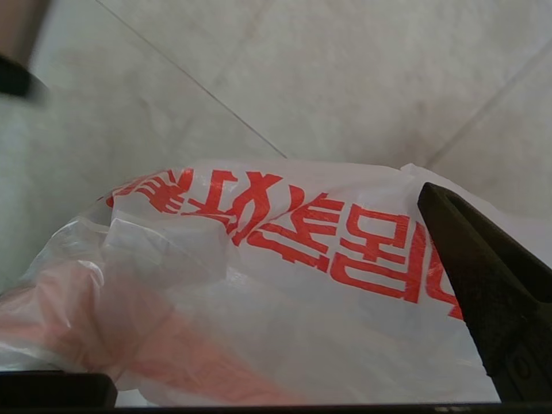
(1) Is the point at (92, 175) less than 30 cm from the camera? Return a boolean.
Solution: False
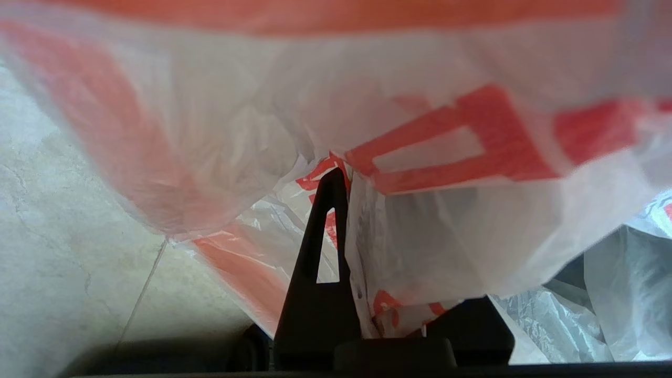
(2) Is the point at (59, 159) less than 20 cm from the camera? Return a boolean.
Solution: False
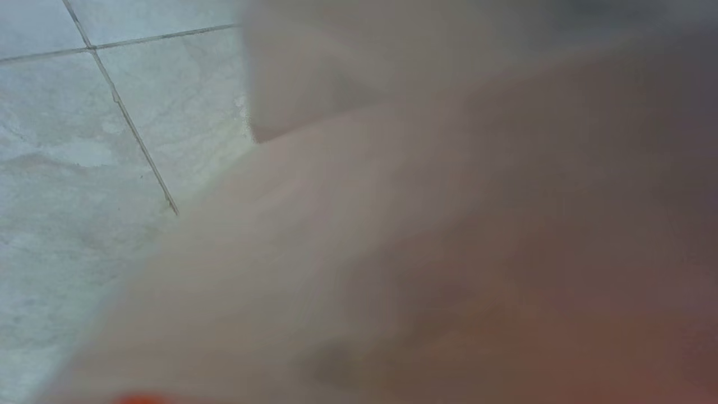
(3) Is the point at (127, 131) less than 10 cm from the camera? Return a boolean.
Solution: False
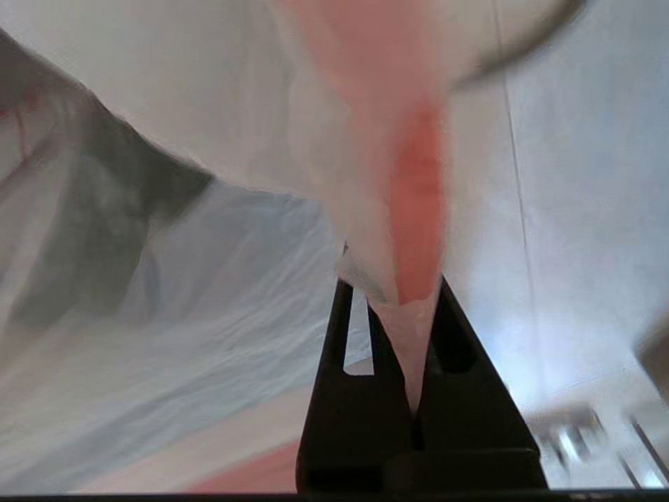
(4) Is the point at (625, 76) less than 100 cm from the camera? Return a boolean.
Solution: True
